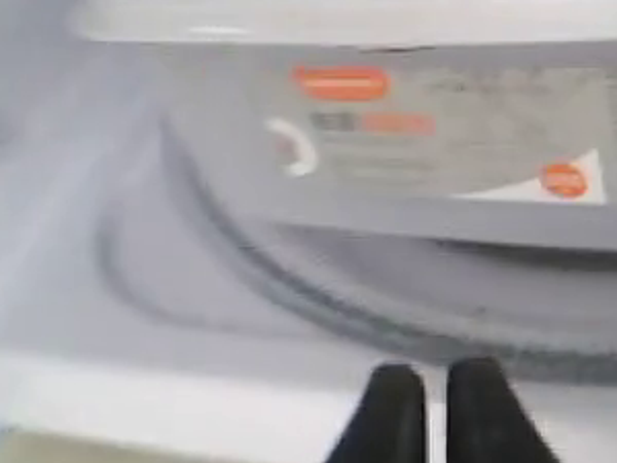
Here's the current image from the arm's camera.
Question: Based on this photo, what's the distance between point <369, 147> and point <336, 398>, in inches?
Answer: 2.0

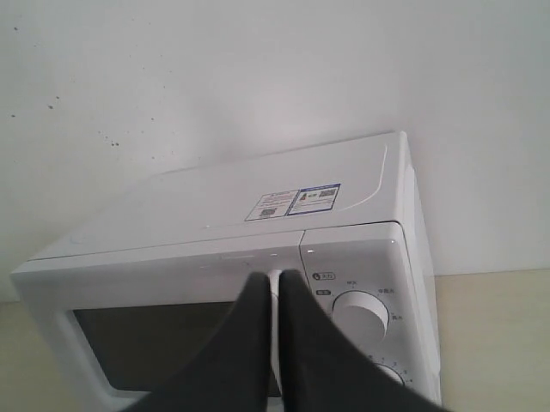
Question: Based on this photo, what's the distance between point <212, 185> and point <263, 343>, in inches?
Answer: 20.7

